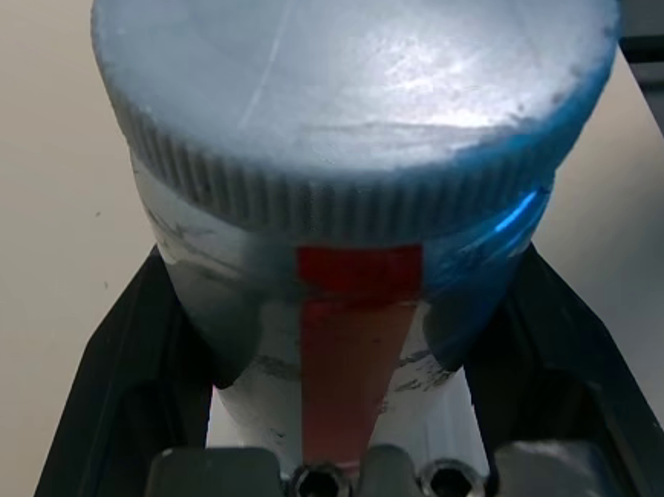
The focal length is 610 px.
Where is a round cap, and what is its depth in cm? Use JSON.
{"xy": [355, 46], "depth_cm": 6.0}
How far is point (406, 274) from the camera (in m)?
0.064
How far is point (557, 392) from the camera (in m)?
0.077
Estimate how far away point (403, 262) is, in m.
0.062
